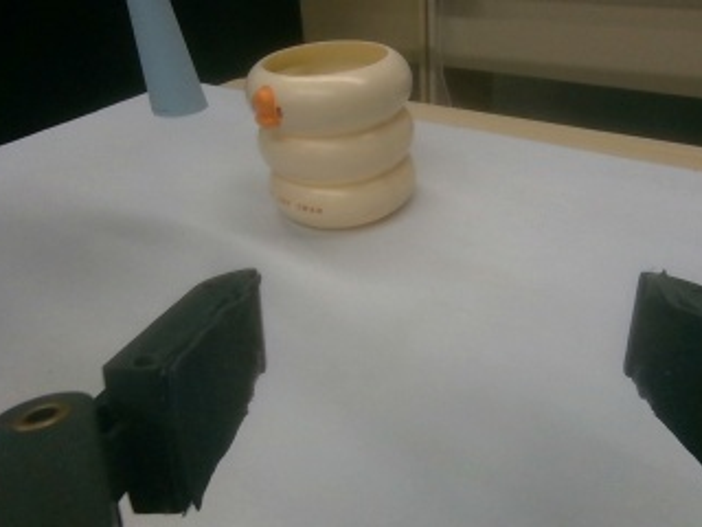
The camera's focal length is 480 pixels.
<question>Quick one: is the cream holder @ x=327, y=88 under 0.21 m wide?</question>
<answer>Yes</answer>
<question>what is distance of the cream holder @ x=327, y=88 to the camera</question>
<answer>26.3 cm</answer>
